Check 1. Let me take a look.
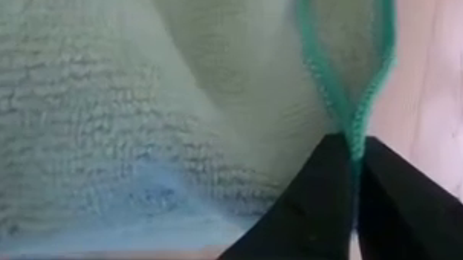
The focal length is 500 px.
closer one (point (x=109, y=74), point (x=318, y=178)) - Point (x=318, y=178).
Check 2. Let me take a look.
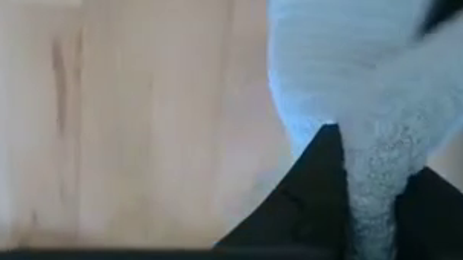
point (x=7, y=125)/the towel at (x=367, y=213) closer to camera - The towel at (x=367, y=213).
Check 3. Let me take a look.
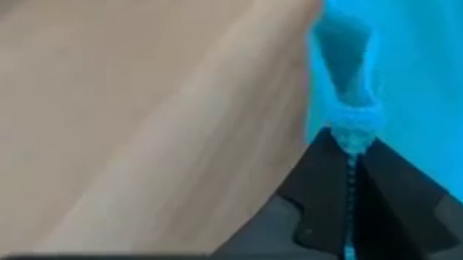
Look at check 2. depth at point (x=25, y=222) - 38.6 centimeters.
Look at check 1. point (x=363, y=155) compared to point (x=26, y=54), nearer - Point (x=363, y=155).
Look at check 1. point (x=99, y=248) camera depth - 12.9 centimeters.
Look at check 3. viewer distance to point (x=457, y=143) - 17.1 centimeters.
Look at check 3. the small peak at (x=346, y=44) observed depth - 15.9 centimeters.
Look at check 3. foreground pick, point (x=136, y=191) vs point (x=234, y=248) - Point (x=234, y=248).
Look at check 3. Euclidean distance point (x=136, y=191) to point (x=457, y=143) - 11.1 centimeters.
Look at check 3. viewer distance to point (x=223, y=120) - 14.6 centimeters.
